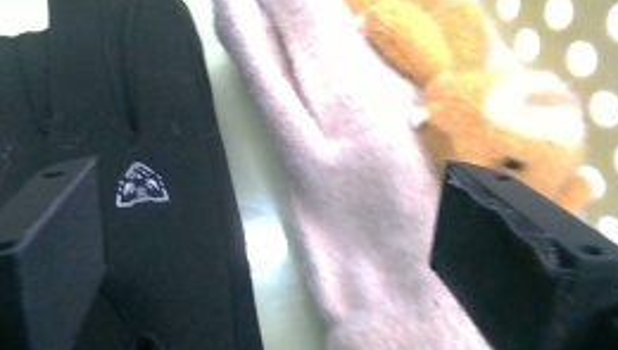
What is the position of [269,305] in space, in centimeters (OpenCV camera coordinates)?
(-1.3, 4.2, 16.4)

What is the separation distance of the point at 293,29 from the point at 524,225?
103 mm

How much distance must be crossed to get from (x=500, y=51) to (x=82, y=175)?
125 millimetres

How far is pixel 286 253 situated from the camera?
171 millimetres

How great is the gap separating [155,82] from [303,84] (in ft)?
0.150

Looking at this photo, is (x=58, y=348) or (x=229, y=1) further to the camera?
(x=229, y=1)

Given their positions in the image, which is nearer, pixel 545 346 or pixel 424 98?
pixel 545 346

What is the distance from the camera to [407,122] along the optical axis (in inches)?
5.59

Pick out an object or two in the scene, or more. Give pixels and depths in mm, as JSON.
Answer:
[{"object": "orange plush toy", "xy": [448, 53], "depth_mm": 153}, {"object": "black glove", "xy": [91, 136], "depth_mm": 149}, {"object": "pale pink knit glove", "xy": [352, 232], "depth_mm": 146}]

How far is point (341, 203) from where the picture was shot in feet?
0.484

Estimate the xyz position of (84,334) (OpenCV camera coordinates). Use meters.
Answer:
(-0.059, 0.042, 0.128)

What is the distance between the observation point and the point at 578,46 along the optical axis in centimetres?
15.0

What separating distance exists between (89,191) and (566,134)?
0.110 metres

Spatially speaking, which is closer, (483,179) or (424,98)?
(483,179)

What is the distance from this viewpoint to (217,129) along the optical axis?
0.564 feet

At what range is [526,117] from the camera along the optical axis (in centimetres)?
13.2

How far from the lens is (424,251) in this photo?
0.136 m

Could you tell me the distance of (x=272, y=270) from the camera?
0.551 ft
